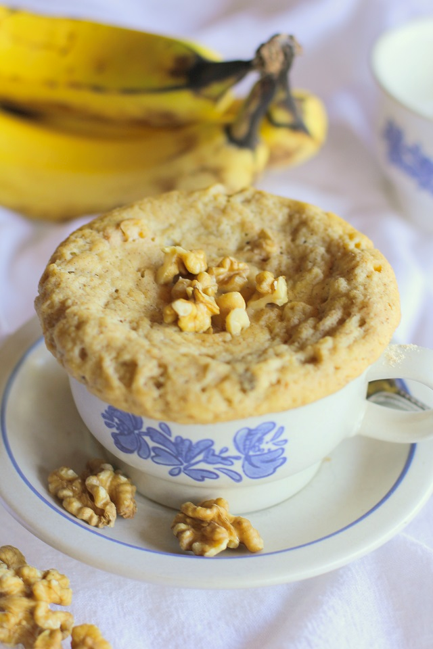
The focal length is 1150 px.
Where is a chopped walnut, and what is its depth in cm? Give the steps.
Pixel: (213, 529)
Edge pixels: (172, 521), (260, 537)
Apparent size = sqrt((260 - 172)^2 + (537 - 521)^2) = 89 px
Real size ≈ 2.5 cm
Depth = focal length * real size / apparent size = 1150 * 2.5 / 89 = 32.3 cm
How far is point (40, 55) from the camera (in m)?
0.524
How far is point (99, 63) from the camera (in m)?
0.518
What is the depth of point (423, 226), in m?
0.521
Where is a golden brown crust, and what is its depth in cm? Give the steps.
Pixel: (216, 364)
Edge pixels: (38, 313), (398, 302)
Apparent size = sqrt((398 - 38)^2 + (313 - 302)^2) = 360 px
Real size ≈ 10.2 cm
Depth = focal length * real size / apparent size = 1150 * 10.2 / 360 = 32.6 cm
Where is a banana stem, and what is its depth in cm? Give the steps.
Pixel: (281, 67)
Edge pixels: (274, 36), (291, 130)
Apparent size = sqrt((291 - 274)^2 + (130 - 36)^2) = 96 px
Real size ≈ 3.8 cm
Depth = focal length * real size / apparent size = 1150 * 3.8 / 96 = 45.5 cm
